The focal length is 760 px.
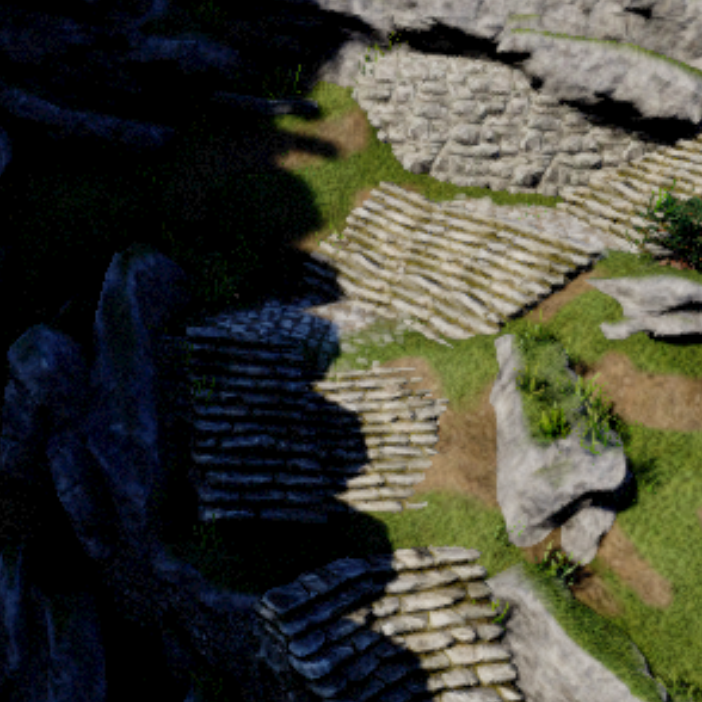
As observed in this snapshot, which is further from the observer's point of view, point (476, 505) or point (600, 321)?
point (600, 321)

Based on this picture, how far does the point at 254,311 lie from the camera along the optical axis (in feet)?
53.0

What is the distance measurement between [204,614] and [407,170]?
12736 millimetres

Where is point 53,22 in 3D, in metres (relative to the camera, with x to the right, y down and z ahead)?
(-5.69, -6.05, 15.25)

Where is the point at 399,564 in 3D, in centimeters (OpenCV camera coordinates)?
(79, 353, 1228)

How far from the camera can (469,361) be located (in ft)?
48.7

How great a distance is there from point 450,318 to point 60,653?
32.3 ft

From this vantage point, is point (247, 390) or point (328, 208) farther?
point (328, 208)

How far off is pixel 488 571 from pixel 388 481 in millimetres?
2289

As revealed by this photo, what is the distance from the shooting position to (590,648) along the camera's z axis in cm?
1128

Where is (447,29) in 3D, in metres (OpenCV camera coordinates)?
(2.04, -7.11, 19.85)

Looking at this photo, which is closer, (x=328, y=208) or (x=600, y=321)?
(x=600, y=321)

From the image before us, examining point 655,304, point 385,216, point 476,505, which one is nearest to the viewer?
point 476,505

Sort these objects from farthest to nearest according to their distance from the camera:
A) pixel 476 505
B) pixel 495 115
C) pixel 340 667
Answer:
1. pixel 495 115
2. pixel 476 505
3. pixel 340 667

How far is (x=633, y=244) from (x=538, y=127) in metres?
4.40

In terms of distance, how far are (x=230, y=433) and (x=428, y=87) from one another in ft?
35.0

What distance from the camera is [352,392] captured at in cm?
1466

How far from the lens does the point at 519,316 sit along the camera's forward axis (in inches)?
626

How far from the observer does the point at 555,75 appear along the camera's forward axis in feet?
65.2

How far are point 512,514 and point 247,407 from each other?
4968 mm

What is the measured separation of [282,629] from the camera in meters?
10.4

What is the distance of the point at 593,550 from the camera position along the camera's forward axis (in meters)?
13.1

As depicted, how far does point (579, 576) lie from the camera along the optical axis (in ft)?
42.0
